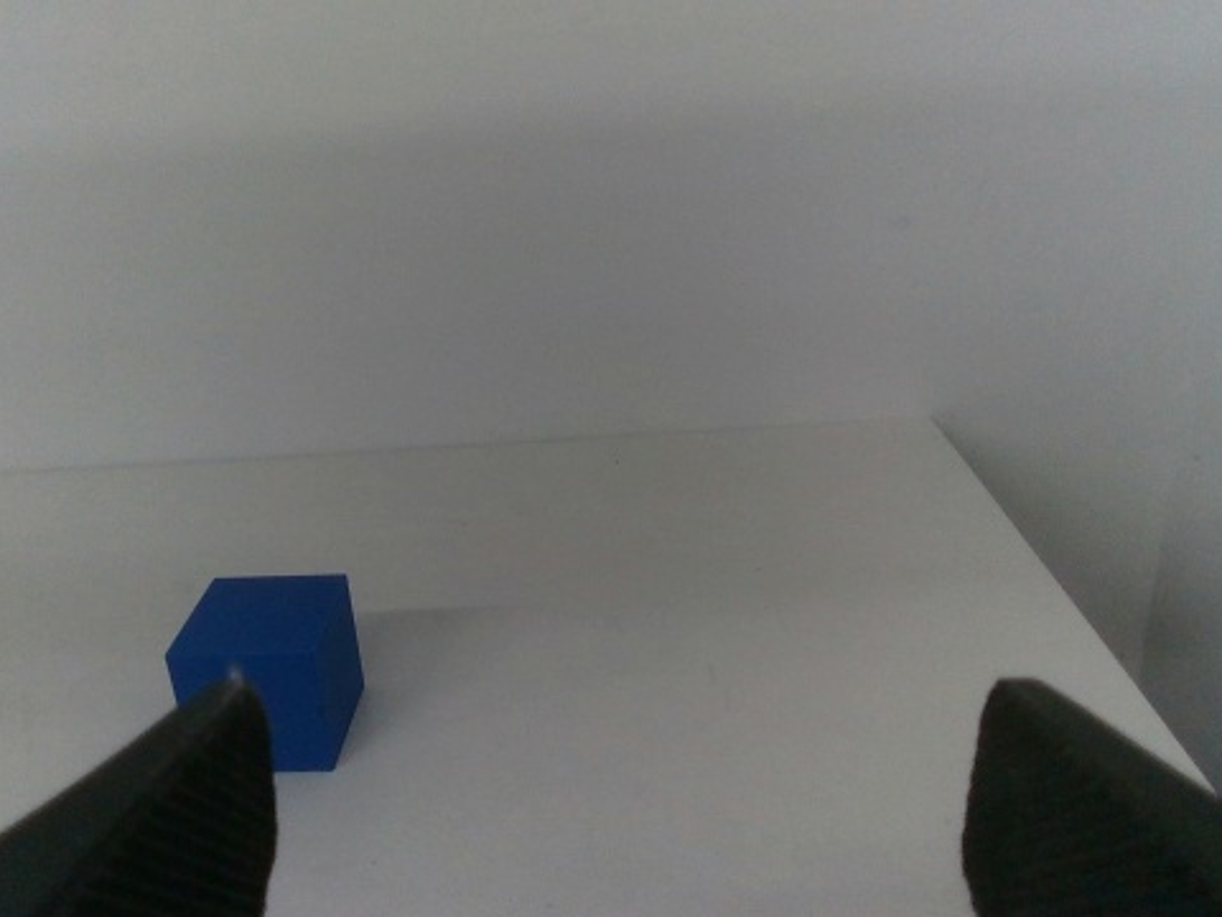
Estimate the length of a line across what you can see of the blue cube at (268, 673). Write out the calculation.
Real size ≈ 7.1 cm
Edge pixels: (169, 677), (363, 671)
Size in the image = sqrt((363 - 169)^2 + (677 - 671)^2) = 194 px
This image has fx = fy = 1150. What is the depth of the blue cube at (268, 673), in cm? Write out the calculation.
Distance = focal length * real size / size in the image = 1150 * 7.1 / 194 = 42.1 cm
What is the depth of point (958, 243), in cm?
62.6
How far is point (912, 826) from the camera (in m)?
0.377
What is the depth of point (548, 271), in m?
0.628
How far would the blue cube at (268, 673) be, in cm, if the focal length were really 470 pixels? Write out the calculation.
Distance = focal length * real size / size in the image = 470 * 7.1 / 194 = 17.2 cm
